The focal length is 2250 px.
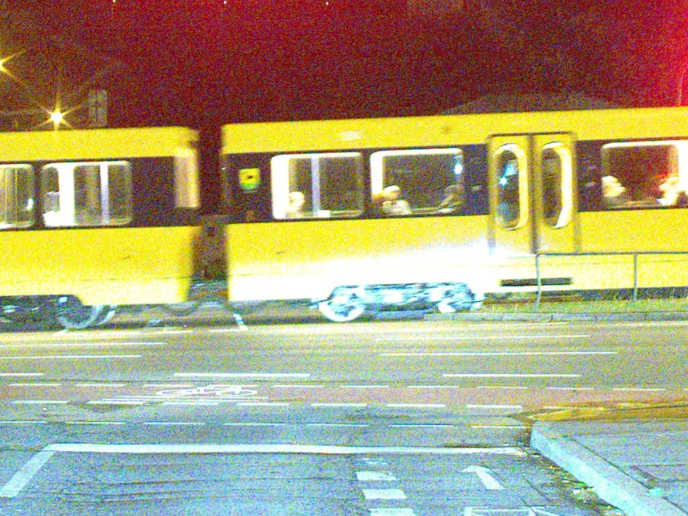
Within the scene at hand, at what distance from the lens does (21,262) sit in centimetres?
3839

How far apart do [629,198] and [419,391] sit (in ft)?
53.2

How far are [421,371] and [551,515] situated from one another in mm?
12956

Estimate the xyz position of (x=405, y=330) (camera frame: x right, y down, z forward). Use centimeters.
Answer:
(92, 108, 3366)

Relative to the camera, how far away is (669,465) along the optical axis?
13.7 metres

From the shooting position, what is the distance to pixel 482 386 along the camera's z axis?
2294 centimetres

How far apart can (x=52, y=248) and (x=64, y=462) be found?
2371cm

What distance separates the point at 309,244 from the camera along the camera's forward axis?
37993 millimetres

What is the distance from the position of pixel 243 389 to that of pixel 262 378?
5.17 ft

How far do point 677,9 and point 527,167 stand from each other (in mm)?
27322

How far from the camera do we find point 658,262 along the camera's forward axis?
37.6 m

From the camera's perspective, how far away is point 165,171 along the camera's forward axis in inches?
1505

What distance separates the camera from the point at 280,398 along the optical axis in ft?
69.0

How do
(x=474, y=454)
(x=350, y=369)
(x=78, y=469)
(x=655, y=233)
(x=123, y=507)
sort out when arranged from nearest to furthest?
(x=123, y=507), (x=78, y=469), (x=474, y=454), (x=350, y=369), (x=655, y=233)

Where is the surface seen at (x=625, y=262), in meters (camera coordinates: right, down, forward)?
(4.69, 0.07, 37.64)

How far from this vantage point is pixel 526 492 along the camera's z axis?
13378 mm

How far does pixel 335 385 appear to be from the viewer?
23.0 meters

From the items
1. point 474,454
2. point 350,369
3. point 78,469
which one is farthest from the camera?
point 350,369

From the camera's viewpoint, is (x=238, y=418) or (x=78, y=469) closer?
(x=78, y=469)

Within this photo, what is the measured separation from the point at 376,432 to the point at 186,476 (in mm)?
3741

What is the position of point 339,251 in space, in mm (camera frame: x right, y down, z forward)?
(-81, -105, 37984)

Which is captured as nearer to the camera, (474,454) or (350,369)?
(474,454)
